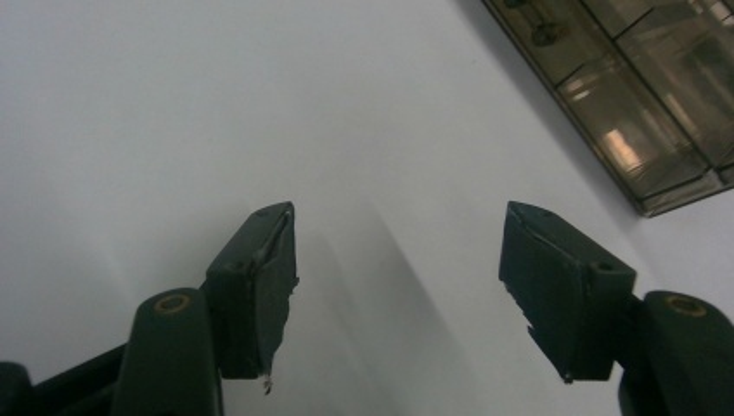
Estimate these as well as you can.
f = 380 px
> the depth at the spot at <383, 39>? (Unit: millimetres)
Depth: 171 mm.
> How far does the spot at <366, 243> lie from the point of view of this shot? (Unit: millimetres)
Maybe 131 mm.
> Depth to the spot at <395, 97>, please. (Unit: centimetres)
About 16.1 cm from the camera.
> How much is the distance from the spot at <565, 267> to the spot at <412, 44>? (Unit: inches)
I'd say 5.5 in.
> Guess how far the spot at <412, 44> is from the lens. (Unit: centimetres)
It's about 17.8 cm away.
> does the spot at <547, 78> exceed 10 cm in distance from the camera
Yes.
